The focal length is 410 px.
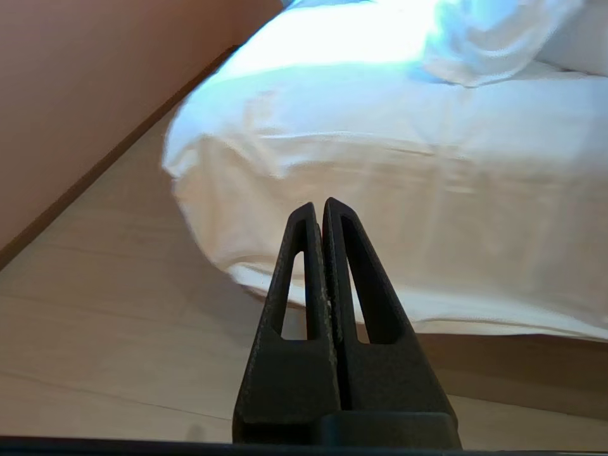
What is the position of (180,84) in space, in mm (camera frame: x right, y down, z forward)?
(-610, -705, 2024)

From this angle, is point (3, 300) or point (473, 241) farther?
point (3, 300)

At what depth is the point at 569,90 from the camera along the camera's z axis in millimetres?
506

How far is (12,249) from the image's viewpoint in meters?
1.131

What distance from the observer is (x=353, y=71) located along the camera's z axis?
56.7 cm

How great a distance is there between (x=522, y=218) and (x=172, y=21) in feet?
6.231

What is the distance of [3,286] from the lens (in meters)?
1.049

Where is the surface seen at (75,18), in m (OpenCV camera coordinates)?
(-0.734, -0.673, 1.297)

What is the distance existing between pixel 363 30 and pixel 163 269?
751mm

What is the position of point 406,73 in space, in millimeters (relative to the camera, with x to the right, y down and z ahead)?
(135, -203, 555)

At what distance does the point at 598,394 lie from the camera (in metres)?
0.712

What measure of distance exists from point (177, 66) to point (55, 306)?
4.537 feet

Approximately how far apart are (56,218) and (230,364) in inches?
32.50

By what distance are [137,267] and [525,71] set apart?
0.966 metres

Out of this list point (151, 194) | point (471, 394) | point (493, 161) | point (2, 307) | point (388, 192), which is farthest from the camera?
point (151, 194)

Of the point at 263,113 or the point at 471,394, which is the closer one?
the point at 263,113

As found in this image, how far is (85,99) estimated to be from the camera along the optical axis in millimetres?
1377

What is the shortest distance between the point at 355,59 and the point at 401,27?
0.216 m

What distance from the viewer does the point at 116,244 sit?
46.30 inches

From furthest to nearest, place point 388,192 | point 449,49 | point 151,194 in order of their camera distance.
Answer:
point 151,194
point 449,49
point 388,192

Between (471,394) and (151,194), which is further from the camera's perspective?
(151,194)

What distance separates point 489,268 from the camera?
0.540m

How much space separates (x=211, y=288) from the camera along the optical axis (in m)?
1.034
